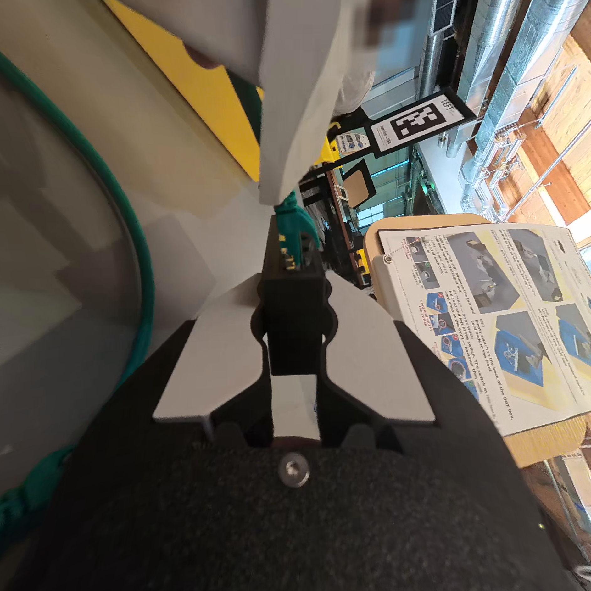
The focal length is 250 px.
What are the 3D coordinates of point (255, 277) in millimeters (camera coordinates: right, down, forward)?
(-18, -9, 118)

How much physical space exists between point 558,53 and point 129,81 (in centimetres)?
472.6

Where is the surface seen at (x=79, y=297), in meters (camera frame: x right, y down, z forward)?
(-0.086, 0.001, 0.102)

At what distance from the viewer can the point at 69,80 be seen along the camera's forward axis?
12.4 centimetres

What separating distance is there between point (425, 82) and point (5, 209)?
22.080ft

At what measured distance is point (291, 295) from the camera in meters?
0.098

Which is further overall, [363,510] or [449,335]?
[449,335]

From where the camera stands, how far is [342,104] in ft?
3.431

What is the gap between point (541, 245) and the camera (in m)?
0.421

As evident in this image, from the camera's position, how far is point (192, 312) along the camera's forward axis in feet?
0.525

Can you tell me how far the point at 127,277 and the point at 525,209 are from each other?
19.463 feet

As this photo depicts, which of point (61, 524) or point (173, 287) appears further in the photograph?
point (173, 287)

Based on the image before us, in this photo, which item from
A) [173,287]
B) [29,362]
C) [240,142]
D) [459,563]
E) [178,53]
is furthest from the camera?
[240,142]

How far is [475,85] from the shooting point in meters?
3.510

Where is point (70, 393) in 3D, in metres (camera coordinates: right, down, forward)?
(-0.080, 0.035, 0.091)

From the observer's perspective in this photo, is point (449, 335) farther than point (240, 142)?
Yes

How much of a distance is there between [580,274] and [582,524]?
6285mm

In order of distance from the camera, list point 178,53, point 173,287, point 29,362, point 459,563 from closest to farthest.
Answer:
point 459,563 < point 29,362 < point 173,287 < point 178,53

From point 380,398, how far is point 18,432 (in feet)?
0.350

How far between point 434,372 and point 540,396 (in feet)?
1.252

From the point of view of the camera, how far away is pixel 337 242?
2.458 m

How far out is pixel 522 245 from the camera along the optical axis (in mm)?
406

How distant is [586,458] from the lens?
12.638 ft
